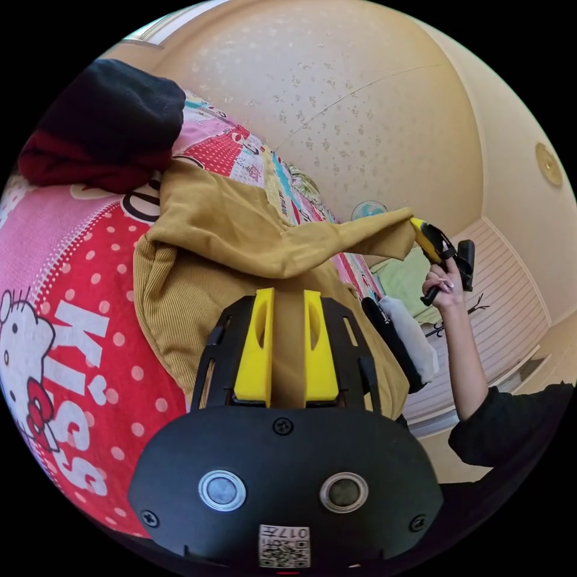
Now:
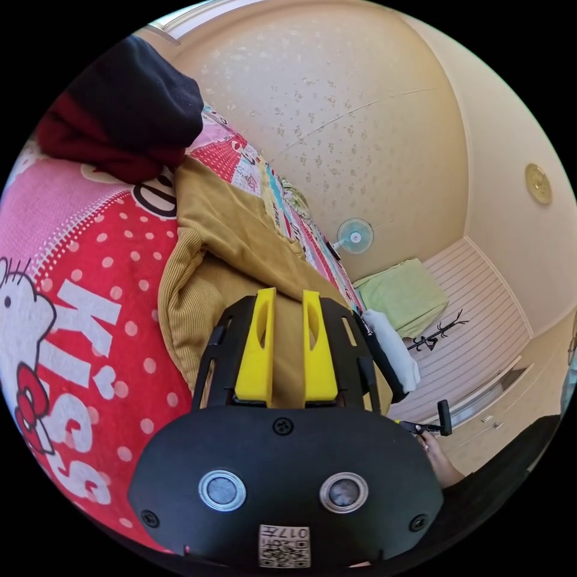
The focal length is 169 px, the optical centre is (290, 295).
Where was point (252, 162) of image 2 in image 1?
[256, 152]
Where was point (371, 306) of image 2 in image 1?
[389, 292]
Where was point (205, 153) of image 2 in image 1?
[200, 149]
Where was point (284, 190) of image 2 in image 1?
[293, 177]
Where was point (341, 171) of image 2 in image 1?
[350, 153]
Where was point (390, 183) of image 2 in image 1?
[402, 162]
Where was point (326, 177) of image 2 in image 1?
[335, 160]
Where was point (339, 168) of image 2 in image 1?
[347, 150]
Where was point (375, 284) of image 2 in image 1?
[394, 268]
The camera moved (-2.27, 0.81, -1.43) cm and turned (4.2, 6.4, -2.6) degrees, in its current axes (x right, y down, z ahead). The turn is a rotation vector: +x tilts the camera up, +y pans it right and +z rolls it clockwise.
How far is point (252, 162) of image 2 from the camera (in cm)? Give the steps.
In image 1: (256, 152)
Lens distortion: too large to triangulate
Depth ≈ 75.6 cm
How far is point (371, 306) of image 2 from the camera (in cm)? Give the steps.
In image 1: (389, 292)
Lens distortion: too large to triangulate
Depth ≈ 240.5 cm
